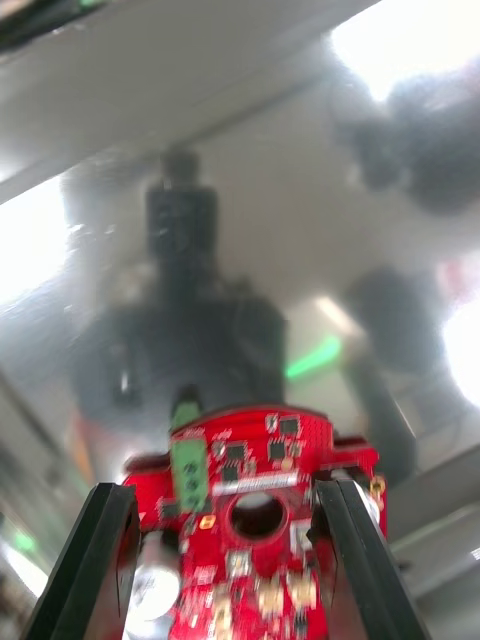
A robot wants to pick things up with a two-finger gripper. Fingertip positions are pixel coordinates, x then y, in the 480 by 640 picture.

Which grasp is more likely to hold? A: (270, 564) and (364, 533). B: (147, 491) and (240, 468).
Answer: B

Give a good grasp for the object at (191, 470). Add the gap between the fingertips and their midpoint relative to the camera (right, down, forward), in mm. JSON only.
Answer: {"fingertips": [[138, 476], [241, 453]], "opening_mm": 33, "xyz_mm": [-12, 48, 122]}

